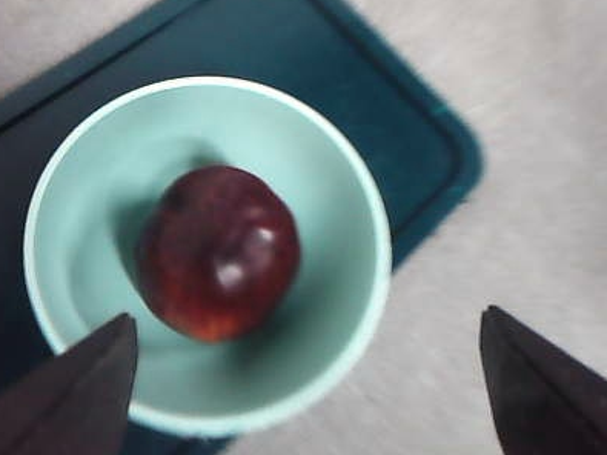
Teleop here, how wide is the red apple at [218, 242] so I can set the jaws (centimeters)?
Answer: 5.5 centimeters.
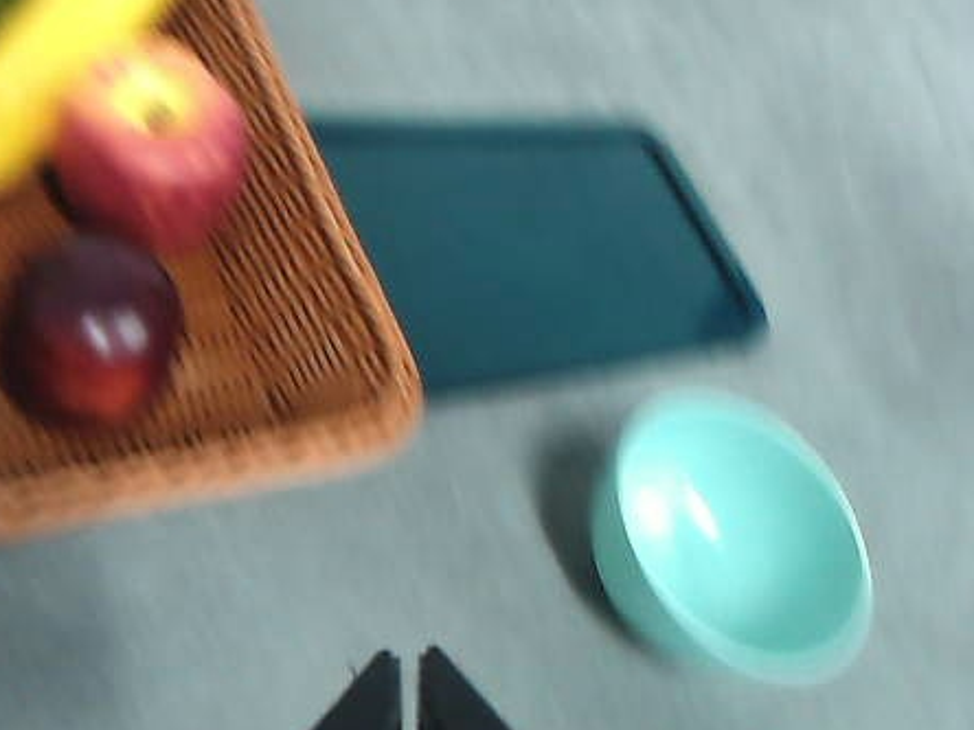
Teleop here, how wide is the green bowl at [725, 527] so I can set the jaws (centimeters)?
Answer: 12.3 centimeters.
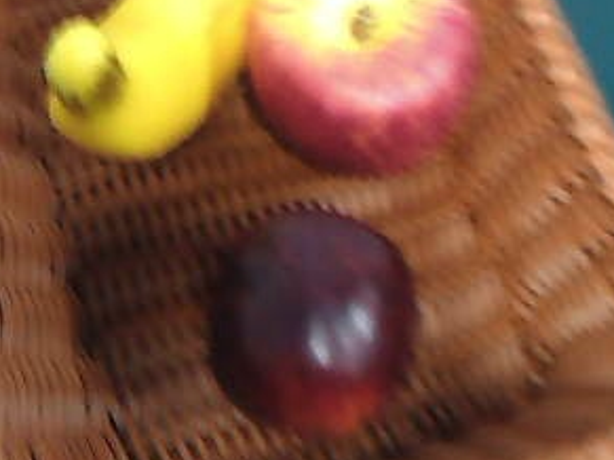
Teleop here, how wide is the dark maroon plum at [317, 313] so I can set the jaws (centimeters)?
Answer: 5.3 centimeters.
